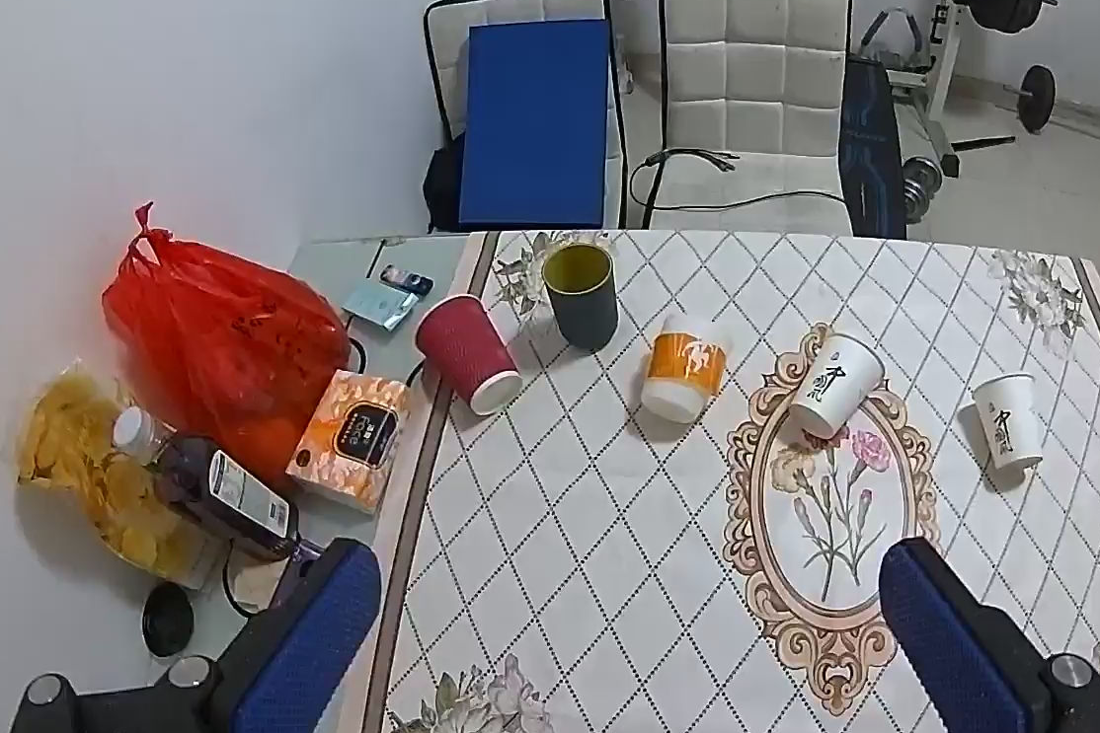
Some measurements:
(1) From the camera's view, does putting your hand on the right side of the dark bottle at (198, 478) and pushing move the dark bottle at (198, 478) toward the orange-and-white cup at (686, 367)?
1) yes
2) no
Solution: 2
(2) After turning the printed photo 180 degrees, which side of the orange-and-white cup at (686, 367) is the red paper cup at (456, 336) on, left or right?
1) right
2) left
Solution: 1
(3) Suppose I rotate this shot 90° counterclockwise to make it portrait. Will the dark bottle at (198, 478) sit higher or lower in the frame than the red paper cup at (456, 336)?
1) higher
2) lower
Solution: 2
(4) A person stands in front of the camera, facing it. Which of their hands, right or left, is nearer to the red plastic bag at (237, 349)?
1) right
2) left
Solution: 1
(5) Which side of the frame should the arm head for if it wants to avoid the white printed cup at (1005, 403): right or left?
1) right
2) left
Solution: 2
